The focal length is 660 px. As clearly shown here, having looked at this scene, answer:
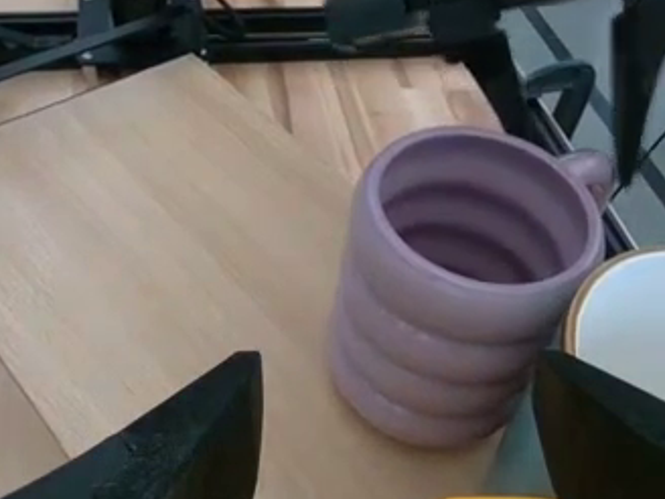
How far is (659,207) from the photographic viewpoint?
1906 mm

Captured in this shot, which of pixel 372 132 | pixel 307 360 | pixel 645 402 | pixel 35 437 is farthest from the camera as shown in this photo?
pixel 372 132

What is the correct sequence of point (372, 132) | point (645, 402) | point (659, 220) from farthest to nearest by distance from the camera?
point (659, 220) > point (372, 132) > point (645, 402)

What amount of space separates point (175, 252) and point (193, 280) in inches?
0.80

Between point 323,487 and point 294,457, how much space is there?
0.056 ft

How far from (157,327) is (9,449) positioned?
177 millimetres

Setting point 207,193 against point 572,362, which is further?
point 207,193

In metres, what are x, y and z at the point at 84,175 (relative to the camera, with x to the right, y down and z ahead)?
(-0.133, -0.040, 0.358)

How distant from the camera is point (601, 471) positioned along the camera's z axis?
83 mm

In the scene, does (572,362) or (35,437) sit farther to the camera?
(35,437)

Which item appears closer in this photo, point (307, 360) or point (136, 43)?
point (307, 360)

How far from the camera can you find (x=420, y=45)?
73.4 centimetres

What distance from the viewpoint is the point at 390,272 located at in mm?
216

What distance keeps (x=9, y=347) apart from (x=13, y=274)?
4.1 centimetres

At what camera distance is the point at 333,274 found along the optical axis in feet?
1.089

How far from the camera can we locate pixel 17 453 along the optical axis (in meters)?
0.402

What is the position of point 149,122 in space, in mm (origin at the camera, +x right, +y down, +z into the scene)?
(-107, -74, 391)

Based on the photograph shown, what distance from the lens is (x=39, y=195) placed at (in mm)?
346

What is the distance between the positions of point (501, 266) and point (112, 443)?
0.732 feet

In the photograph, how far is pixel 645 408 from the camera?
0.268 ft

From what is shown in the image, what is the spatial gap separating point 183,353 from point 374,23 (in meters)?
0.163

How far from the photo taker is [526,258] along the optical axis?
26.3 centimetres

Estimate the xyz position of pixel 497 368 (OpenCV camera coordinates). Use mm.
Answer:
(57, 41, 224)
